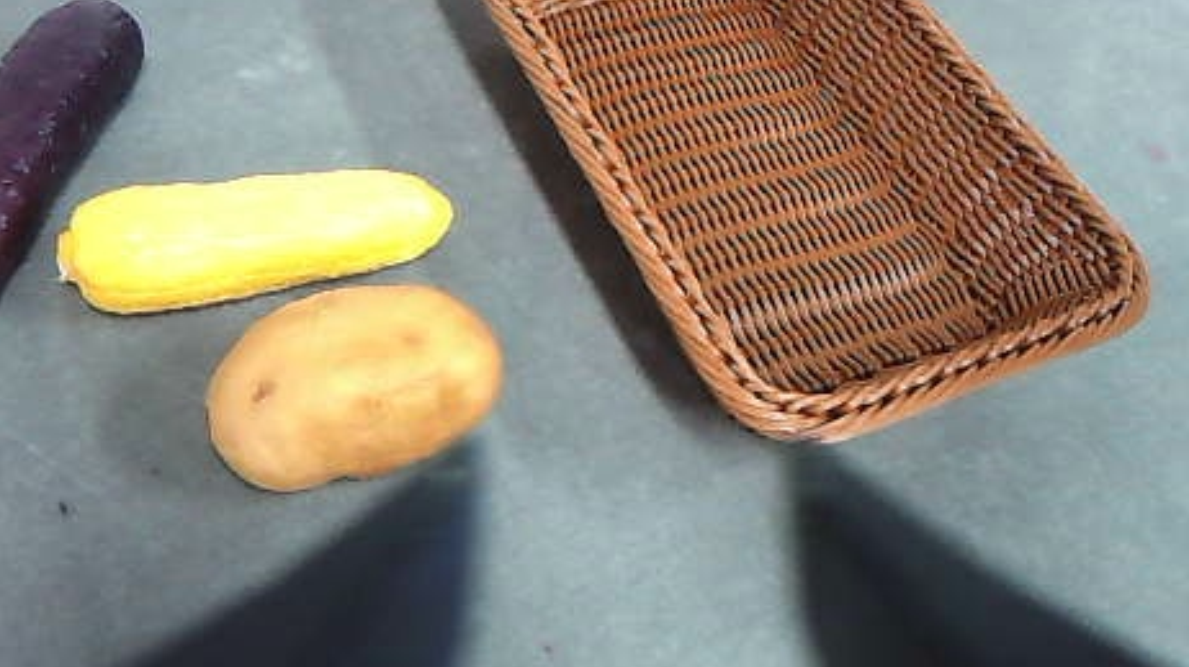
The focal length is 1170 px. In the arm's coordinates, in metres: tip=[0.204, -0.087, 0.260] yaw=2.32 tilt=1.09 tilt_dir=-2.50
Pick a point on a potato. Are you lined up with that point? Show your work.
Potato: pixel (356, 385)
Going straight down, the gripper lands: below the image
Gap right in the image ≈ -0.046 m
Gap up in the image ≈ 0.134 m
Image right, in the arm's axes = (cos(yaw), sin(yaw)) = (cos(2.32), sin(2.32)) = (-0.681, 0.732)
Image up, in the arm's axes = (-sin(yaw), cos(yaw)) = (-0.732, -0.681)
Move = gap right · image right + gap up · image up = -0.046 · (-0.681, 0.732) + 0.134 · (-0.732, -0.681) = (-0.067, -0.125) m
New position = tip + move = (0.204, -0.087) + (-0.067, -0.125) = (0.137, -0.212) m
Distance to move = √((-0.067)² + (-0.125)²) = 0.142 m
Lined up (within 0.02 m)? 0.142 ≥ 0.02, so no
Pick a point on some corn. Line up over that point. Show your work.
Corn: pixel (258, 240)
Going straight down, the gripper lands: below the image
Gap right in the image ≈ -0.088 m
Gap up in the image ≈ 0.199 m
Image right, in the arm's axes = (cos(yaw), sin(yaw)) = (cos(2.32), sin(2.32)) = (-0.681, 0.732)
Image up, in the arm's axes = (-sin(yaw), cos(yaw)) = (-0.732, -0.681)
Move = gap right · image right + gap up · image up = -0.088 · (-0.681, 0.732) + 0.199 · (-0.732, -0.681) = (-0.086, -0.200) m
New position = tip + move = (0.204, -0.087) + (-0.086, -0.200) = (0.118, -0.287) m
Distance to move = √((-0.086)² + (-0.200)²) = 0.218 m
Already lined up (within 0.02 m)? 0.218 ≥ 0.02, so no
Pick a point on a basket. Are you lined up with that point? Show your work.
Basket: pixel (799, 148)
Going straight down, the gripper lands: below the image
Gap right in the image ≈ 0.126 m
Gap up in the image ≈ 0.312 m
Image right, in the arm's axes = (cos(yaw), sin(yaw)) = (cos(2.32), sin(2.32)) = (-0.681, 0.732)
Image up, in the arm's axes = (-sin(yaw), cos(yaw)) = (-0.732, -0.681)
Move = gap right · image right + gap up · image up = 0.126 · (-0.681, 0.732) + 0.312 · (-0.732, -0.681) = (-0.314, -0.120) m
New position = tip + move = (0.204, -0.087) + (-0.314, -0.120) = (-0.110, -0.207) m
Distance to move = √((-0.314)² + (-0.120)²) = 0.336 m
Lined up (within 0.02 m)? 0.336 ≥ 0.02, so no
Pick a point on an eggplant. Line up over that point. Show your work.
Eggplant: pixel (21, 148)
Going straight down, the gripper lands: below the image
Gap right in the image ≈ -0.172 m
Gap up in the image ≈ 0.226 m
Image right, in the arm's axes = (cos(yaw), sin(yaw)) = (cos(2.32), sin(2.32)) = (-0.681, 0.732)
Image up, in the arm's axes = (-sin(yaw), cos(yaw)) = (-0.732, -0.681)
Move = gap right · image right + gap up · image up = -0.172 · (-0.681, 0.732) + 0.226 · (-0.732, -0.681) = (-0.048, -0.280) m
New position = tip + move = (0.204, -0.087) + (-0.048, -0.280) = (0.156, -0.367) m
Distance to move = √((-0.048)² + (-0.280)²) = 0.284 m
Already lined up (within 0.02 m)? 0.284 ≥ 0.02, so no
